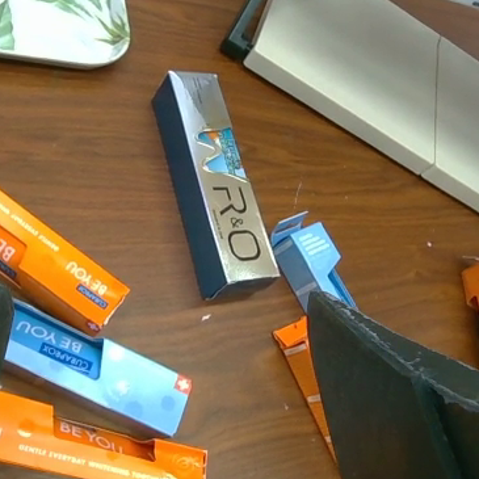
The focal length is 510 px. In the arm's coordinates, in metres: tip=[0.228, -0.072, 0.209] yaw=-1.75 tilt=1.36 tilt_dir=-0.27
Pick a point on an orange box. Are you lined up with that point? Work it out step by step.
Orange box: pixel (24, 435)
Spot straight below the gripper: (43, 404)
Error right in the picture ≈ -0.014 m
Error up in the picture ≈ -0.021 m
Picture right, in the arm's axes = (cos(yaw), sin(yaw)) = (cos(-1.75), sin(-1.75)) = (-0.178, -0.984)
Picture up, in the arm's axes = (-sin(yaw), cos(yaw)) = (0.984, -0.178)
Move = error right · picture right + error up · picture up = -0.014 · (-0.178, -0.984) + (-0.021) · (0.984, -0.178) = (-0.018, 0.018) m
New position = tip + move = (0.228, -0.072) + (-0.018, 0.018) = (0.210, -0.054) m
Distance to move = √((-0.018)² + 0.018²) = 0.025 m
Lined up (within 0.02 m)? 0.025 ≥ 0.02, so no
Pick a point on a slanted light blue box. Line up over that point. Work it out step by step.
Slanted light blue box: pixel (306, 255)
Spot straight below the gripper: (43, 404)
Error right in the picture ≈ 0.185 m
Error up in the picture ≈ 0.119 m
Picture right, in the arm's axes = (cos(yaw), sin(yaw)) = (cos(-1.75), sin(-1.75)) = (-0.178, -0.984)
Picture up, in the arm's axes = (-sin(yaw), cos(yaw)) = (0.984, -0.178)
Move = error right · picture right + error up · picture up = 0.185 · (-0.178, -0.984) + 0.119 · (0.984, -0.178) = (0.084, -0.203) m
New position = tip + move = (0.228, -0.072) + (0.084, -0.203) = (0.312, -0.275) m
Distance to move = √(0.084² + (-0.203)²) = 0.220 m
Lined up before moving (within 0.02 m)? 0.220 ≥ 0.02, so no
